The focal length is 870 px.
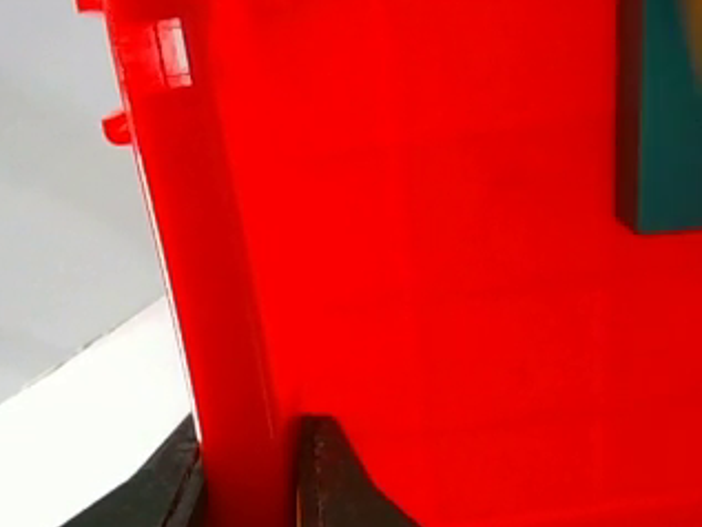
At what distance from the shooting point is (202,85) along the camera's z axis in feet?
0.32

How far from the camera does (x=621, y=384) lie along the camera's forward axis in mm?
201

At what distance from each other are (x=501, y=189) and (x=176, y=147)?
108mm

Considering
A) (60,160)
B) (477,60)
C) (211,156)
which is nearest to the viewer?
(211,156)

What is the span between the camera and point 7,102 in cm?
51.7

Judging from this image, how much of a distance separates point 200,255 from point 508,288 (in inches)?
4.33

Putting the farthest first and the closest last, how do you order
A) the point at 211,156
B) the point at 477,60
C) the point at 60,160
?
the point at 60,160 → the point at 477,60 → the point at 211,156

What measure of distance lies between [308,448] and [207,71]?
0.05 meters

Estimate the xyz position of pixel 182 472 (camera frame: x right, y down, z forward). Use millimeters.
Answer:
(-21, 26, 107)

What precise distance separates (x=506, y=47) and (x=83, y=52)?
0.38 metres

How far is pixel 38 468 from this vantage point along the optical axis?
697mm

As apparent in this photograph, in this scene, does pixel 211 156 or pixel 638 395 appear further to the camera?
pixel 638 395

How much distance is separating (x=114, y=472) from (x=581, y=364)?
569mm

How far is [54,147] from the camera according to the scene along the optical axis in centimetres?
56.4

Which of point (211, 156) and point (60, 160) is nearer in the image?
point (211, 156)

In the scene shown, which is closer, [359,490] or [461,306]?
[359,490]

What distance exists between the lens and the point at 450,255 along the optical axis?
0.20 meters

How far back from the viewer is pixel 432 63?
0.612 ft

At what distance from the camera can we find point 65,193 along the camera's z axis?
23.92 inches

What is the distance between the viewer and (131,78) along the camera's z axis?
0.317 ft

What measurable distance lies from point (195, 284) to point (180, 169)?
0.044ft

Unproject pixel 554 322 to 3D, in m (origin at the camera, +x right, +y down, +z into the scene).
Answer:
(0.046, 0.013, 0.198)

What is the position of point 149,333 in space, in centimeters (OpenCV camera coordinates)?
(-17.8, 6.2, 75.5)
